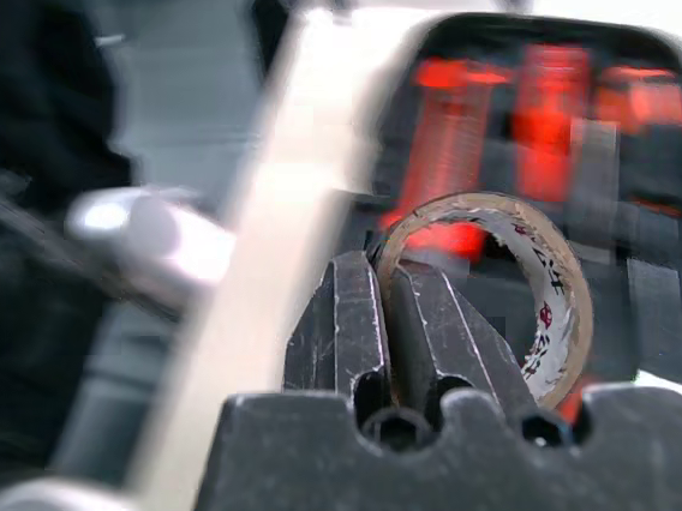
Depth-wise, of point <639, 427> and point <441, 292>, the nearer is point <639, 427>.
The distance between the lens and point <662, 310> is 170 millimeters.
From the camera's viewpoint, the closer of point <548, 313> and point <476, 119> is point <548, 313>.
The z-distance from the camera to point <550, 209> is 196 millimeters.
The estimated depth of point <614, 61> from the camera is 231 millimeters.
